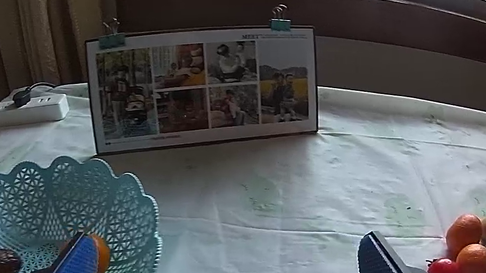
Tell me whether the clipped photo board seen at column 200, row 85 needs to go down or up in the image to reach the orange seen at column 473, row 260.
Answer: Down
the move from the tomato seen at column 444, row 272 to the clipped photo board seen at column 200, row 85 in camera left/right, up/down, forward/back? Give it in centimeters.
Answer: Left: 20.4 centimetres, up: 17.4 centimetres and forward: 19.5 centimetres
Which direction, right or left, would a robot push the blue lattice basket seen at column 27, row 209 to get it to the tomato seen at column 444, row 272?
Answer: Right
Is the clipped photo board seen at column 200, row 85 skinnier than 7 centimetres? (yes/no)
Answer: No
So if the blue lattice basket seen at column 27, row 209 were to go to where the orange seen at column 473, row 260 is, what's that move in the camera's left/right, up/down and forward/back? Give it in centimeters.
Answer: Right: 39.3 centimetres, down: 3.1 centimetres and back: 7.3 centimetres
